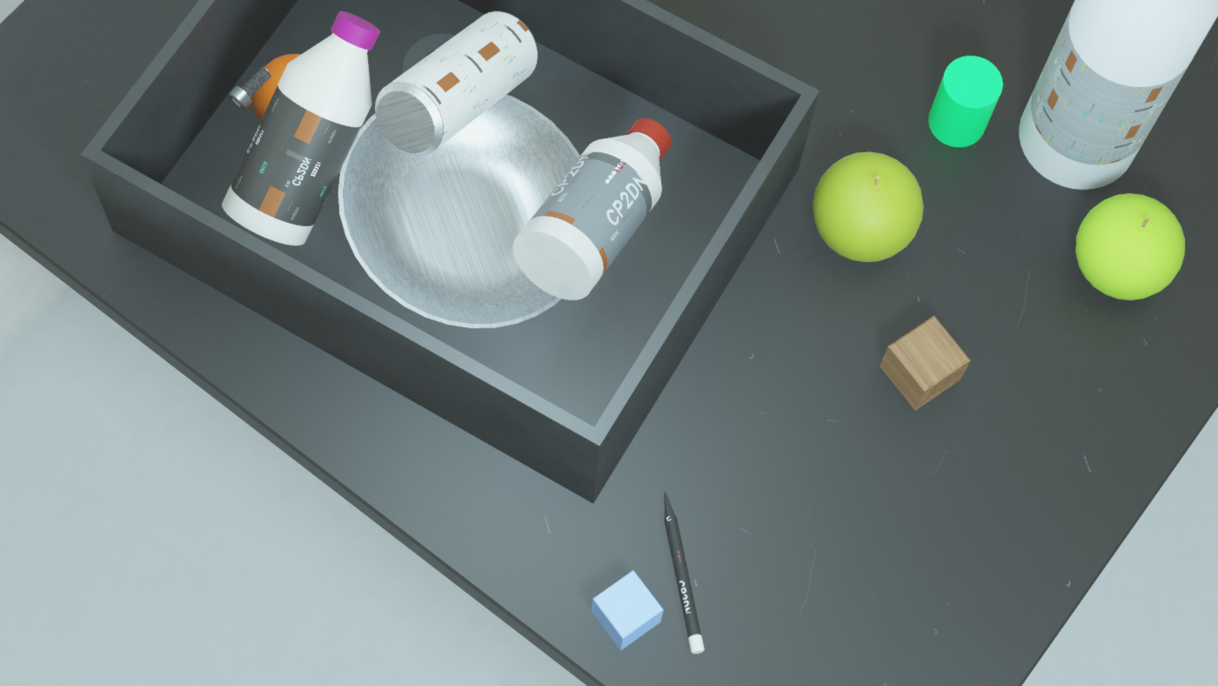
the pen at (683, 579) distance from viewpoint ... 1.44 meters
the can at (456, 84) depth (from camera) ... 1.41 meters
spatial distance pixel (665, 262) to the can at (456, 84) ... 0.22 meters
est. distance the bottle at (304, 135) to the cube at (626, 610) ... 0.38 meters
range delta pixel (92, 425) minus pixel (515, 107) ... 0.76 meters
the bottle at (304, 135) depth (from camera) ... 1.41 meters
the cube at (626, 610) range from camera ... 1.40 meters
